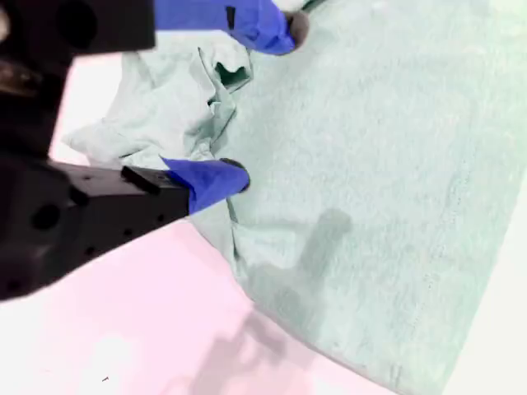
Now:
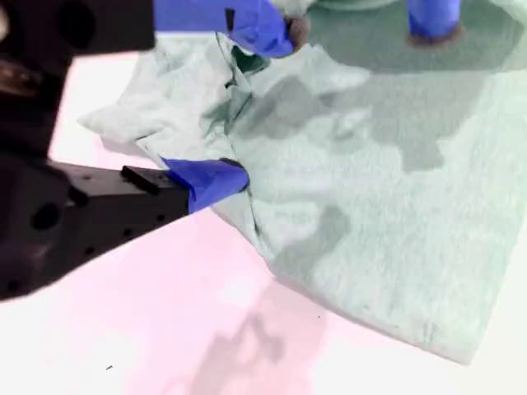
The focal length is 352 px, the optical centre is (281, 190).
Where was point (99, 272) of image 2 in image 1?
[98, 275]
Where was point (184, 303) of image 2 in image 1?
[183, 306]
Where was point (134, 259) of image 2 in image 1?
[133, 262]
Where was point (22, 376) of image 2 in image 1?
[23, 379]
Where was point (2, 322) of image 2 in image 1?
[2, 324]
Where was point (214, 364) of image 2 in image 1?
[214, 369]
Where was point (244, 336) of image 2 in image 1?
[245, 337]
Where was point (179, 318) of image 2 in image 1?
[179, 321]
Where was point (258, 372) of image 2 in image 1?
[258, 377]
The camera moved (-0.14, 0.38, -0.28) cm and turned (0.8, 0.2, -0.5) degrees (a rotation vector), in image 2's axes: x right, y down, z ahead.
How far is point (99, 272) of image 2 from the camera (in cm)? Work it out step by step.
In image 1: (98, 275)
Lens distortion: too large to triangulate
Depth by eye: about 26.0 cm
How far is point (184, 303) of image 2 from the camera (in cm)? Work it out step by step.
In image 1: (183, 306)
Lens distortion: too large to triangulate
Depth by eye: about 21.2 cm
